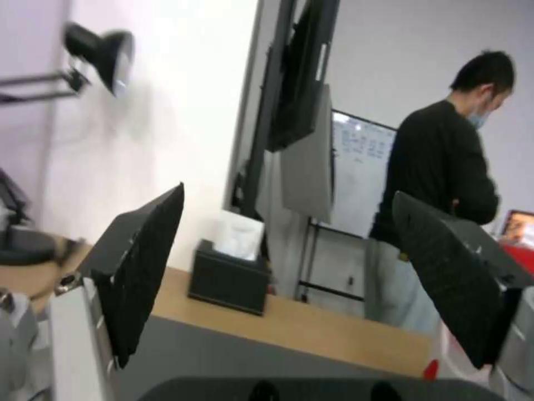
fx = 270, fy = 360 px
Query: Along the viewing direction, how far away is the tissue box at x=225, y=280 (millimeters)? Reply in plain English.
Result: The depth is 687 mm.
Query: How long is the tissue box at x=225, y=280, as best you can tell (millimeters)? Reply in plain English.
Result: close to 193 mm
